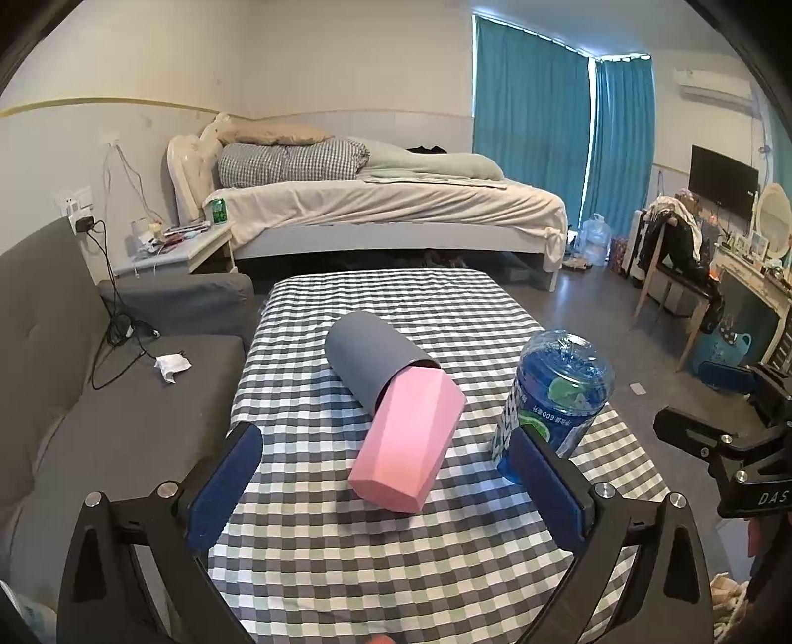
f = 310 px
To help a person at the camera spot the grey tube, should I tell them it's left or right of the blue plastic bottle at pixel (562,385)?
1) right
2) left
2
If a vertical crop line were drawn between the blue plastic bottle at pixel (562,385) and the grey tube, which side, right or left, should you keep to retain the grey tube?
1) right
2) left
2
